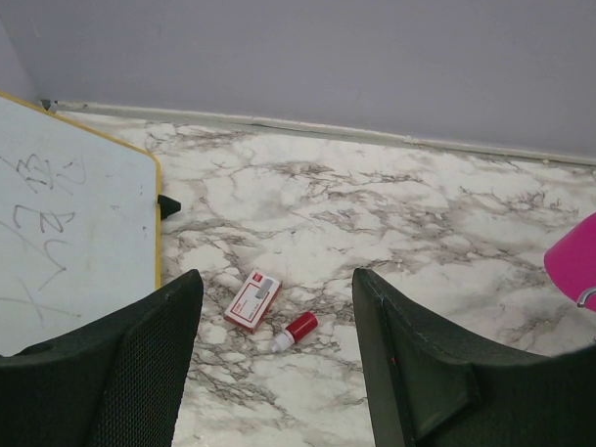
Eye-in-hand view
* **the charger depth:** not found
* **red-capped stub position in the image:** <298, 331>
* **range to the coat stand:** can't see any coat stand
